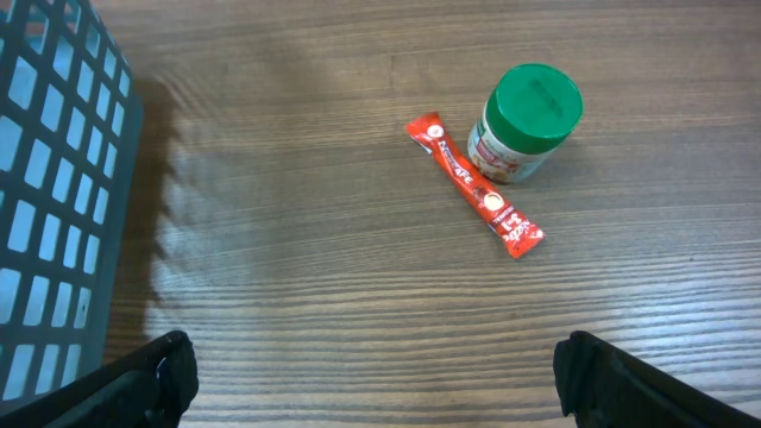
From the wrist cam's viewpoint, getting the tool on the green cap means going up.
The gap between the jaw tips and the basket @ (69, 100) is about 26.7 centimetres.
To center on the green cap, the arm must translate right.
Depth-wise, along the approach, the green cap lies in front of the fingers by 21.8 centimetres.
